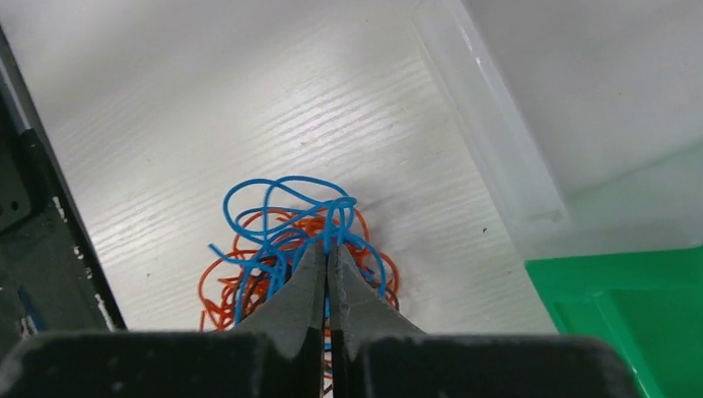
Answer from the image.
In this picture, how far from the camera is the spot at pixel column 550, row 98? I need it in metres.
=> I'd say 0.19 m.
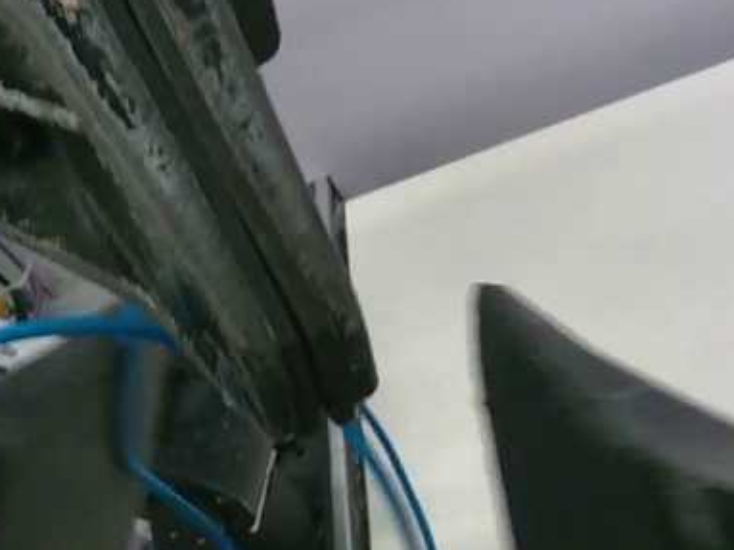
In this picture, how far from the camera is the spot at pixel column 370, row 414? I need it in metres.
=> I'd say 0.52 m.
